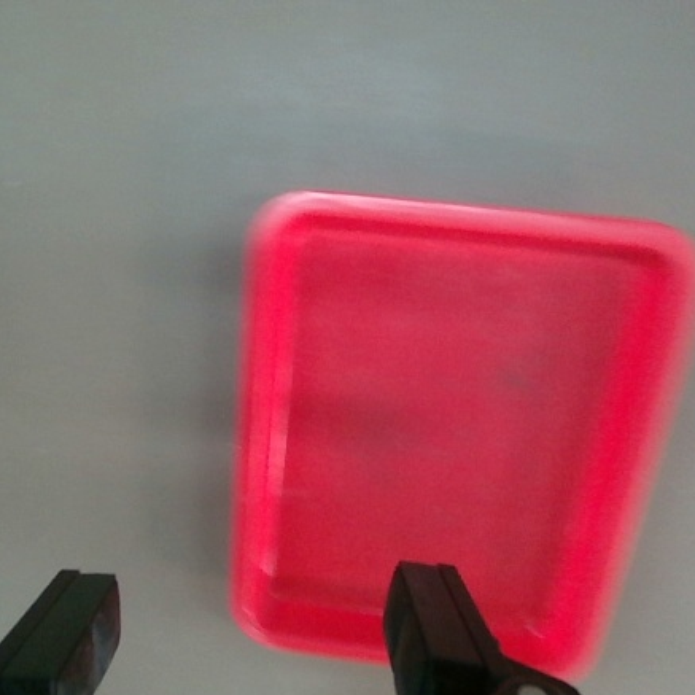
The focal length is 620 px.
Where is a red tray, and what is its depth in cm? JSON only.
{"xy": [277, 414], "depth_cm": 43.4}
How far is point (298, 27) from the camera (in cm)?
36.2
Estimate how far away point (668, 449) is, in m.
0.414
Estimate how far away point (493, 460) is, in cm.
43.0
